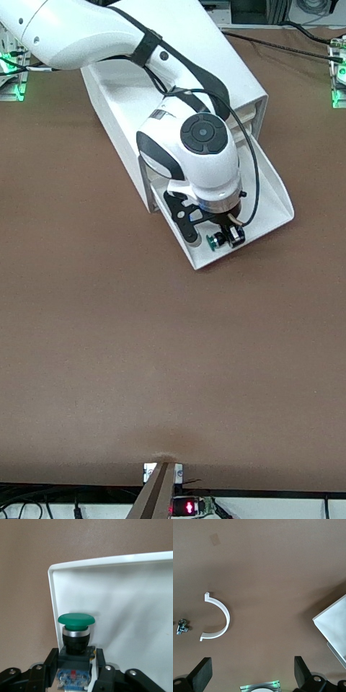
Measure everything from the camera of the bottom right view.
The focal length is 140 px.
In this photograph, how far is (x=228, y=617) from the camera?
49.8cm

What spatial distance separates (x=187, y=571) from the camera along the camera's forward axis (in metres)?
0.443

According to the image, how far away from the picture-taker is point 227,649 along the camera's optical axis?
1.890 ft

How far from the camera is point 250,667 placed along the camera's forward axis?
624 mm

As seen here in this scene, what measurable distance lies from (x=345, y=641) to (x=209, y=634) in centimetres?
53.3

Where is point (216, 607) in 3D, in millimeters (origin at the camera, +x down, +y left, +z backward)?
(7, 151, -497)

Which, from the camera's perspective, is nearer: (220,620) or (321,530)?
(321,530)

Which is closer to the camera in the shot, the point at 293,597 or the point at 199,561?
the point at 199,561

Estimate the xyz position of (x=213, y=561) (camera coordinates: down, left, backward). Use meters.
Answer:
(-0.135, 0.140, -0.434)

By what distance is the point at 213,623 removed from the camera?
20.62 inches

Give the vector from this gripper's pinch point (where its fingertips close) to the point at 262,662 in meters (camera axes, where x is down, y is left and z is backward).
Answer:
(0.188, -0.018, -0.449)

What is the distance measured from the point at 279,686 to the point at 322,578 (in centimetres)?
55.2

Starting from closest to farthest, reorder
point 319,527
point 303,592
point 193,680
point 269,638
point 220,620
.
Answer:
1. point 193,680
2. point 319,527
3. point 303,592
4. point 220,620
5. point 269,638

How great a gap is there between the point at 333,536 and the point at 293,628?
33.7 cm

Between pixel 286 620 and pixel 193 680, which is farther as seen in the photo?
pixel 286 620

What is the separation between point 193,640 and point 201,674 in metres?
0.481

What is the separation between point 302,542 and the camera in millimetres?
418

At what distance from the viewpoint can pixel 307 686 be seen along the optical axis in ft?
0.310

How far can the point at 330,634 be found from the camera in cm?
52.2

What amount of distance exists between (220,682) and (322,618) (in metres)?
0.543

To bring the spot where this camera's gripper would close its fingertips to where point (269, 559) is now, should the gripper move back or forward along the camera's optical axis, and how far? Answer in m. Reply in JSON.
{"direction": "forward", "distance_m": 0.272}

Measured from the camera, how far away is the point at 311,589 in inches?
18.90

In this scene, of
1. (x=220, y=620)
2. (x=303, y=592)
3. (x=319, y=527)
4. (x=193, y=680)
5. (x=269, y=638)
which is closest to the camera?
(x=193, y=680)

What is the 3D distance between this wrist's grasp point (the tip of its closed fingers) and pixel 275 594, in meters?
0.342

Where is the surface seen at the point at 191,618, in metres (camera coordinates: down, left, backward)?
(0.045, 0.249, -0.511)

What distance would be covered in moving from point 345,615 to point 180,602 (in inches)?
23.17

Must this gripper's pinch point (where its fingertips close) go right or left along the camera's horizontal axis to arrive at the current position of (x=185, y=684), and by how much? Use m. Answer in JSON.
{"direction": "left", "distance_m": 0.047}
